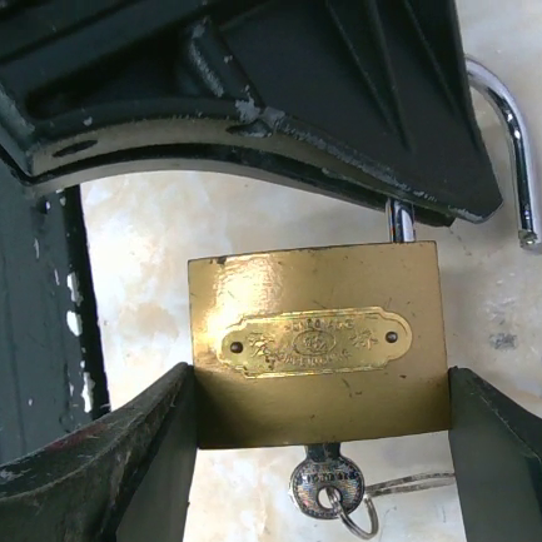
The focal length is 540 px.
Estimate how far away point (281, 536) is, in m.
0.199
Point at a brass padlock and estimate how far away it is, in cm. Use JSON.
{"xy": [316, 319], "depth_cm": 13.8}
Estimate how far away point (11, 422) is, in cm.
24.5
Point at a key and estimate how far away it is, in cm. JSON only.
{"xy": [327, 472], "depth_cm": 14.0}
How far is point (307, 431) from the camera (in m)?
0.136
